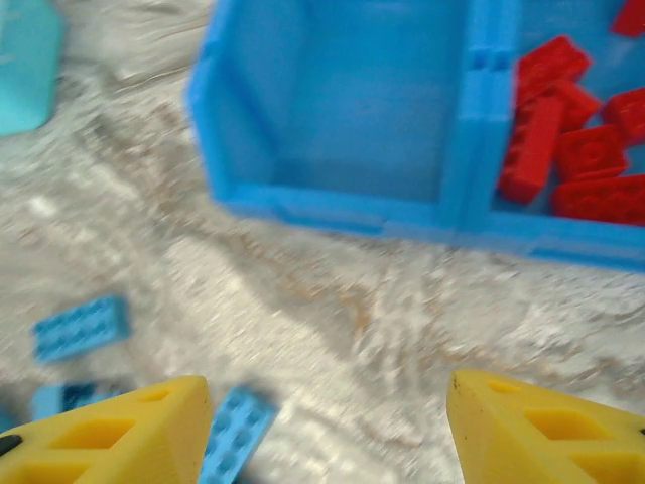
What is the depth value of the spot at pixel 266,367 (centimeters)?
approx. 27.0 centimeters
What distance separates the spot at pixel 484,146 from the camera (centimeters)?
approx. 18.4 centimeters
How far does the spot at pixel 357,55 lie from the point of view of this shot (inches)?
approx. 12.9 inches
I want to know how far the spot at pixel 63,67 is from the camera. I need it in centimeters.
approx. 38.8 centimeters
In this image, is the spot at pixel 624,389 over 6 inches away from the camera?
yes
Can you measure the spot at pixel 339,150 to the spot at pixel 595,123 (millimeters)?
approx. 181 millimeters
